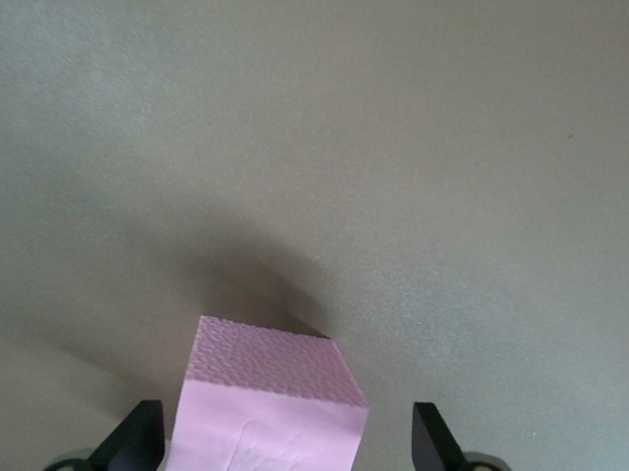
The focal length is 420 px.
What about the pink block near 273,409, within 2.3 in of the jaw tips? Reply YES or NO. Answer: YES.
